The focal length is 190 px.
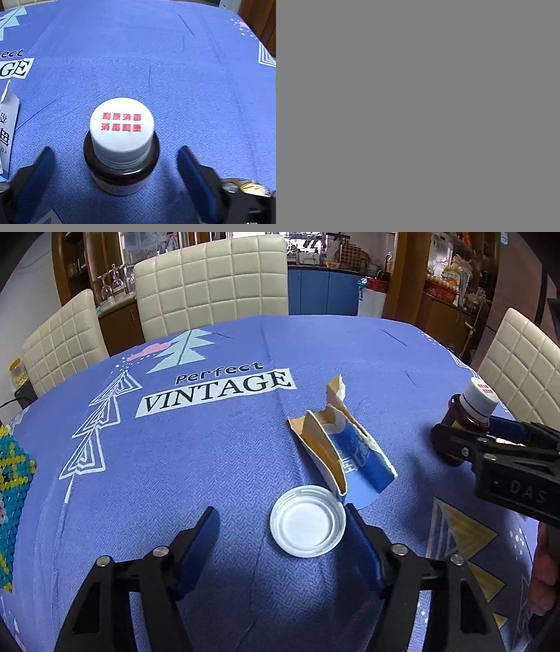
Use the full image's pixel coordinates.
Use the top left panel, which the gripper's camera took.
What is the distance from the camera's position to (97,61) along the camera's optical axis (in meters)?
0.212

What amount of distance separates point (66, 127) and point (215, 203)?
13.5 cm

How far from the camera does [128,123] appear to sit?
85mm

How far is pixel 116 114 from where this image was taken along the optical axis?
8.7cm

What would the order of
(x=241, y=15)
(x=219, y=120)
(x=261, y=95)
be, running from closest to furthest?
(x=219, y=120) < (x=261, y=95) < (x=241, y=15)

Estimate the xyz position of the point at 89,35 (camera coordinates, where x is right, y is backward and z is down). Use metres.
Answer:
(-0.067, -0.246, -0.109)

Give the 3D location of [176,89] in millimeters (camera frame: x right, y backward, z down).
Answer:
(40, -193, -23)

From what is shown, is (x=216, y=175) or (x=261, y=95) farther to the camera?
(x=261, y=95)

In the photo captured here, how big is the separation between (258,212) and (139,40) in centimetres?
23.4

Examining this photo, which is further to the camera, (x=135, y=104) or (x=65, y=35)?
(x=65, y=35)

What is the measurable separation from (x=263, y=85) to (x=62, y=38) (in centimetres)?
28.8

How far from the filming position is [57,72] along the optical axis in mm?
198

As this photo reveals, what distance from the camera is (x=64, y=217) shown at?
114mm

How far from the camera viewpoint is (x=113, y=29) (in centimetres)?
25.7

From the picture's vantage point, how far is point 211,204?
7.2 cm

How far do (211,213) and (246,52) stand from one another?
0.870ft

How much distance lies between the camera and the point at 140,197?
12.9cm
